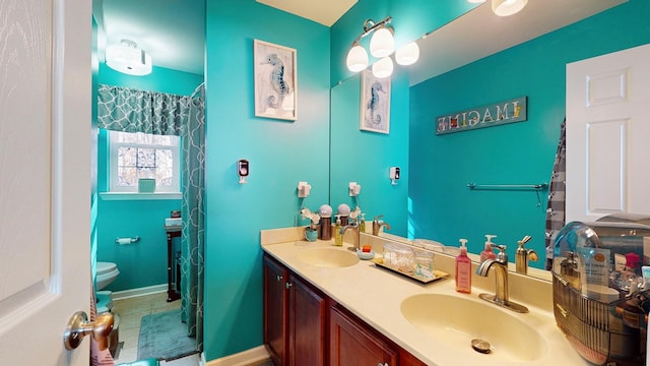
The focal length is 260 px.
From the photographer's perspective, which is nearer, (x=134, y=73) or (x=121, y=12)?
(x=121, y=12)

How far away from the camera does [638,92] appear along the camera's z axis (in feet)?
2.57

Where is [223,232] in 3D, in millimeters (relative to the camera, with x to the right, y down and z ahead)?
(-698, 340, 1791)

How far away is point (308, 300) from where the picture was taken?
1.30 metres

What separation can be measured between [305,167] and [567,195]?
1543 millimetres

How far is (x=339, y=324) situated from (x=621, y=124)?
1.18 m

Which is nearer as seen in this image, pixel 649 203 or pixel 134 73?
pixel 649 203

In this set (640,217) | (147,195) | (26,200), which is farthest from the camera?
(147,195)

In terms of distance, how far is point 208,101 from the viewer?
1733 mm

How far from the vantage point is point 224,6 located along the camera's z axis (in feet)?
5.79

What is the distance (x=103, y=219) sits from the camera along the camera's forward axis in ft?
9.02

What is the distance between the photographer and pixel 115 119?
2.56 m

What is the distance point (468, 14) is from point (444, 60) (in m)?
0.21

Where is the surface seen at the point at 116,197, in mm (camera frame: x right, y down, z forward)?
(-2243, 158, 2785)

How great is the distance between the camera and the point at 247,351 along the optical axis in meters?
1.87

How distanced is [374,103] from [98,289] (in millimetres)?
2981

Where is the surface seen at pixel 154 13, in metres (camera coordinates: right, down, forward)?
(-1.32, -1.31, 2.01)

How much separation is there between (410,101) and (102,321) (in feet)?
5.28

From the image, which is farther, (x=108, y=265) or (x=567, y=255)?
(x=108, y=265)

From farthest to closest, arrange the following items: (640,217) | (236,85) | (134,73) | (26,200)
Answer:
(134,73)
(236,85)
(640,217)
(26,200)

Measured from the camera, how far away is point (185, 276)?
2.29m

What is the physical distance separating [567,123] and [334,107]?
1502 mm

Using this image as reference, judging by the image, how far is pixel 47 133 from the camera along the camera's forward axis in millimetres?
443
